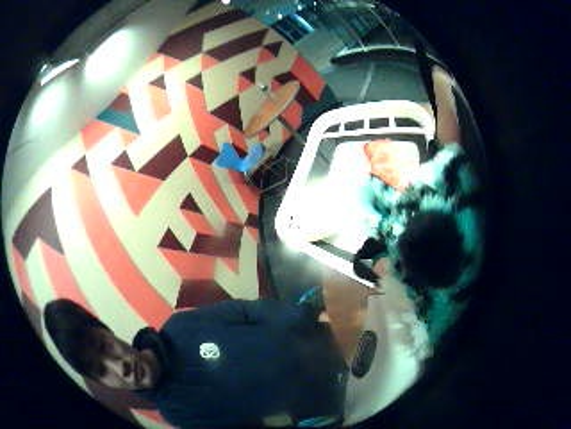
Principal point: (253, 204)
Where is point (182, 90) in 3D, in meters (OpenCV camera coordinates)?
(-1.013, -1.654, 1.467)

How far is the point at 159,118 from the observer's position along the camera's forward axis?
4.762 ft

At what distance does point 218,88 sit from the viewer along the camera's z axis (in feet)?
5.532

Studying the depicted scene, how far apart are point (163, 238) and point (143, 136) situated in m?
1.323

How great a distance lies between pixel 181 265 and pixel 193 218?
55.7cm

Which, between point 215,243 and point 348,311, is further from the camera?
point 215,243

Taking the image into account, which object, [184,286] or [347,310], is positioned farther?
[184,286]

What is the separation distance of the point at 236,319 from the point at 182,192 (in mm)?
1529

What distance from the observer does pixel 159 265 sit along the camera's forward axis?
0.969 metres

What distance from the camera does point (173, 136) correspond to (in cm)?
167.2

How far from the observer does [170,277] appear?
974mm

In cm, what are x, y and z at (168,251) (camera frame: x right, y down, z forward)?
(-77.3, 42.2, 110.1)

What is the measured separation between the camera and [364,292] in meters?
0.199

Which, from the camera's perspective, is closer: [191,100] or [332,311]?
[332,311]

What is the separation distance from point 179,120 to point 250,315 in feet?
7.523

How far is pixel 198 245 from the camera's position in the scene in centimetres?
137.4

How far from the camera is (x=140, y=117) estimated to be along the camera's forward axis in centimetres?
126.0

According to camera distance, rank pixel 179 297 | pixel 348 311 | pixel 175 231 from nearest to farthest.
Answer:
1. pixel 348 311
2. pixel 179 297
3. pixel 175 231

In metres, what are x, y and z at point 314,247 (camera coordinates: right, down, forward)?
(0.107, 0.074, 0.223)

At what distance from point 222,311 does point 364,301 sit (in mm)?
412

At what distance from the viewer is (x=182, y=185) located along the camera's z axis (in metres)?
1.600

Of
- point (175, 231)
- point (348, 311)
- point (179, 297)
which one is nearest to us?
point (348, 311)

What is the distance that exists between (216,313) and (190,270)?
95.0cm
